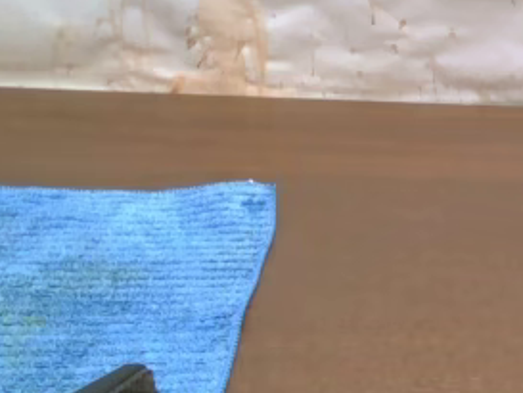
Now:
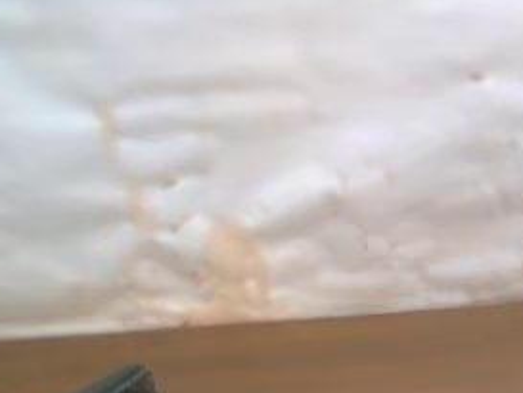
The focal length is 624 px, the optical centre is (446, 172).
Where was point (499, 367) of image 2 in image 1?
[506, 149]
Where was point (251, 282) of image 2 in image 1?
[247, 50]
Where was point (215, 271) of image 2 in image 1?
[209, 31]
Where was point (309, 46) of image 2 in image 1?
out of view
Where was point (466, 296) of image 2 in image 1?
[475, 94]
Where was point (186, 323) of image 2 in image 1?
[175, 90]
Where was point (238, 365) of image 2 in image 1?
[228, 124]
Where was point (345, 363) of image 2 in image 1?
[343, 132]
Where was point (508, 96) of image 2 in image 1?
out of view
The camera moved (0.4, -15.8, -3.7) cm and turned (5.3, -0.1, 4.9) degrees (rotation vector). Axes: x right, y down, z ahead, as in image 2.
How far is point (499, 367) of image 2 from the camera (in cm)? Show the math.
Match in image 1: (506, 149)
Lens distortion: small
With the camera's turn undone = (506, 149) rotated by (-5.3, 0.1, -4.9) degrees = (507, 202)
Parallax in y = 202 - 367 = -165 px
Pixels from centre = 202 - 172 = 30 px
Depth = (focal length · move down - pixels from centre · move ahead) / parallax = (624 · (-15.8) - 30 · (-3.7)) / (-165) = (-9859.2 - (-111)) / (-165) = -9748.2 / (-165) = 59.1 cm
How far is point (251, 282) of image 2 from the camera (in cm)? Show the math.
Match in image 1: (247, 50)
Lens distortion: small
With the camera's turn undone = (247, 50) rotated by (-5.3, 0.1, -4.9) degrees = (244, 126)
Parallax in y = 126 - 282 = -156 px
Pixels from centre = 126 - 172 = -46 px
Depth = (focal length · move down - pixels from centre · move ahead) / parallax = (624 · (-15.8) - (-46) · (-3.7)) / (-156) = (-9859.2 - 170.2) / (-156) = -10029.4 / (-156) = 64.3 cm
